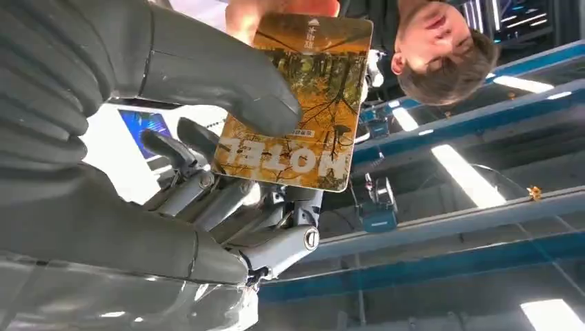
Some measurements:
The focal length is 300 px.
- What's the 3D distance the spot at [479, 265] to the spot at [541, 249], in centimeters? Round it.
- 37 cm.
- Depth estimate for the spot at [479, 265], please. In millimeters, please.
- 1979 mm.
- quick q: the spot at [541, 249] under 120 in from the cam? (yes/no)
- Yes.
